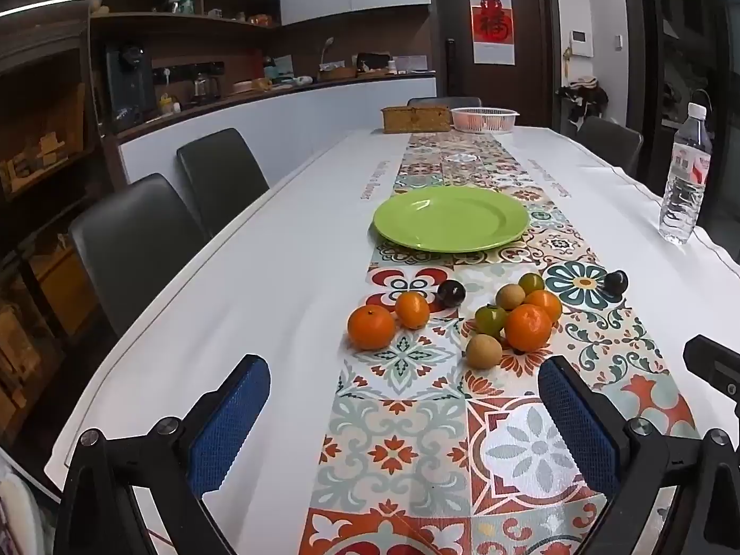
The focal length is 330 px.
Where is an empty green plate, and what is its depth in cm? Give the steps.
Position in the image: (451, 217)
Endpoints: (372, 219), (530, 219)
Span in the image = 530 - 372 = 158 px
Real span ≈ 21.8 cm
Depth = focal length * real span / span in the image = 330 * 21.8 / 158 = 45.5 cm
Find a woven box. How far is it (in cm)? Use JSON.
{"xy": [415, 118], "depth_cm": 114.3}
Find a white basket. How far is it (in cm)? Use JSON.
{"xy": [484, 118], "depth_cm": 109.8}
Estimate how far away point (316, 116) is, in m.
2.031
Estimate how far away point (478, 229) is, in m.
0.439
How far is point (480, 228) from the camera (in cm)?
44.2
